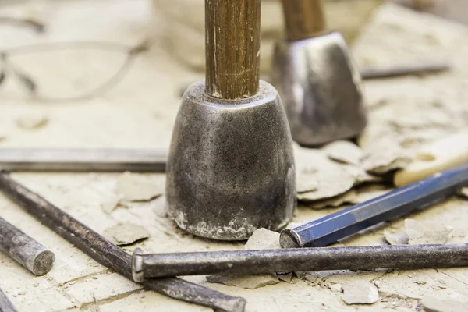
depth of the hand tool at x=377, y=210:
45.7 cm
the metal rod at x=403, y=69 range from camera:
71.1 cm
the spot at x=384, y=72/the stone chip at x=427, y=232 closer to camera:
the stone chip at x=427, y=232
